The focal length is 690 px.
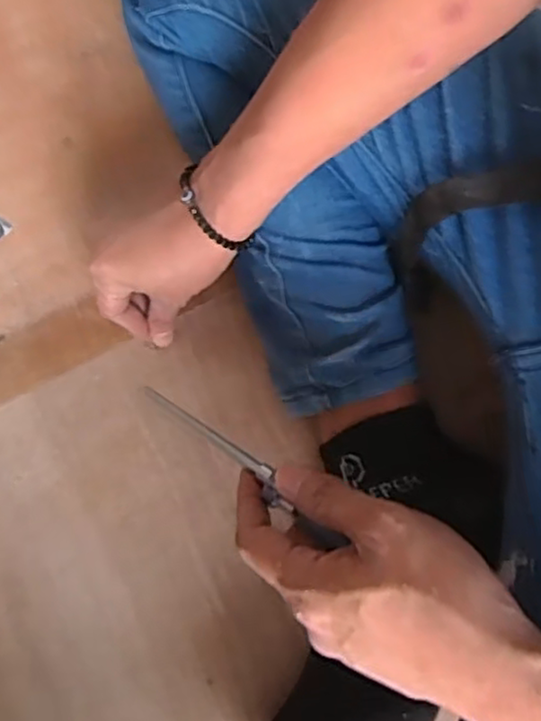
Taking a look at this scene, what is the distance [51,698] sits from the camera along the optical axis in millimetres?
470

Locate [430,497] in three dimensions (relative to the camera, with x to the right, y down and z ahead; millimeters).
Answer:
(96, 81, 440)

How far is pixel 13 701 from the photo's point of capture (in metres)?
0.467

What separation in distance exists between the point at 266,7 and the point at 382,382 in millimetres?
251

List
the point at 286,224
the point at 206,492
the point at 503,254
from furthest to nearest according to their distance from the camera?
the point at 206,492
the point at 286,224
the point at 503,254

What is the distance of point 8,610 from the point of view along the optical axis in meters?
0.481

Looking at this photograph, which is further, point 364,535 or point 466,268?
point 466,268

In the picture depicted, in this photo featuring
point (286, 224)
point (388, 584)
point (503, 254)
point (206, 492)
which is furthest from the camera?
point (206, 492)

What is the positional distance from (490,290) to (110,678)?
1.139ft

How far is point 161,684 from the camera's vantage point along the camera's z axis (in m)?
0.478

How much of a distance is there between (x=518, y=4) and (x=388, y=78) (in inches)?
2.60

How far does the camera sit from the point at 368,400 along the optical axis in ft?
1.526

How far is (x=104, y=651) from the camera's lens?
18.93 inches

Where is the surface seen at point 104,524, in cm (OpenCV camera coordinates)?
(-11.8, 11.3, 49.7)

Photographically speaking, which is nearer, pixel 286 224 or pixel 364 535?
pixel 364 535

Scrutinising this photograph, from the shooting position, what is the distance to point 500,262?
0.388 meters

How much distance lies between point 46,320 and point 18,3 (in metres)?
0.304

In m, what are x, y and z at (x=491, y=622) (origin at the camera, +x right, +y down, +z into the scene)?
(0.084, 0.099, 0.287)

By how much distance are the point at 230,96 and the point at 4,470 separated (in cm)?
31.2

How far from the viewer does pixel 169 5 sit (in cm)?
42.6

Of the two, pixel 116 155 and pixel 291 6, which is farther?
pixel 116 155

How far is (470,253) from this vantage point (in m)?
0.398

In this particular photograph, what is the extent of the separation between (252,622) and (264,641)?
1.3cm
